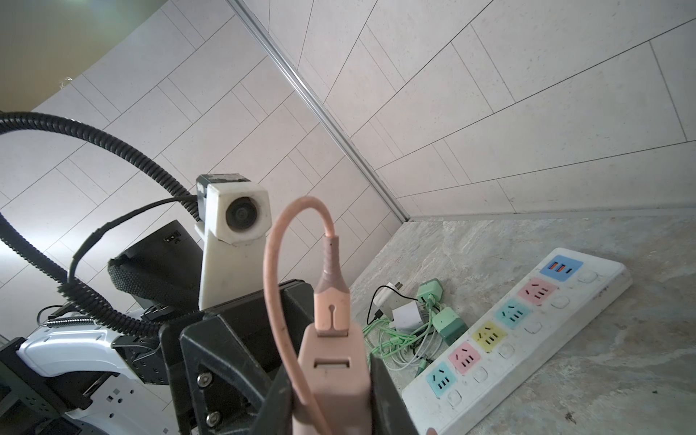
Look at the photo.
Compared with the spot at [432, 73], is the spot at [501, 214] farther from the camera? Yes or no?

yes

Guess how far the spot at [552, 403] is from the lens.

about 25.8 centimeters

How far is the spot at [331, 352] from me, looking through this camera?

about 8.6 centimeters

